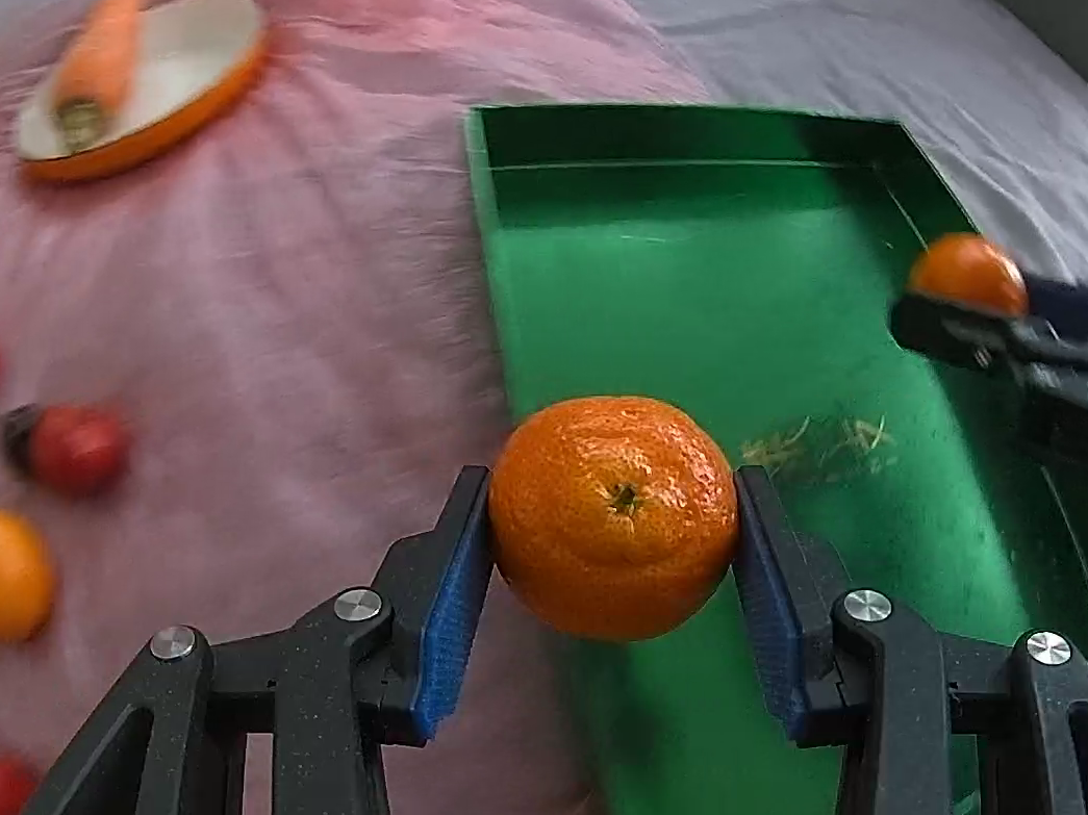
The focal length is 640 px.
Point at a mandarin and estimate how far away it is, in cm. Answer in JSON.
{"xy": [615, 514], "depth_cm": 9.4}
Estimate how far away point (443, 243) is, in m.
0.239
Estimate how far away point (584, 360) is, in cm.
22.3
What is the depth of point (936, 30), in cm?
45.6
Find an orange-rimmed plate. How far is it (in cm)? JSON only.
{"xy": [187, 117], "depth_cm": 25.6}
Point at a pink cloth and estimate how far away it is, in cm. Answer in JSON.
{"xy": [270, 282], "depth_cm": 21.4}
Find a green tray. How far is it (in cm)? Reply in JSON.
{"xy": [709, 261], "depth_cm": 26.0}
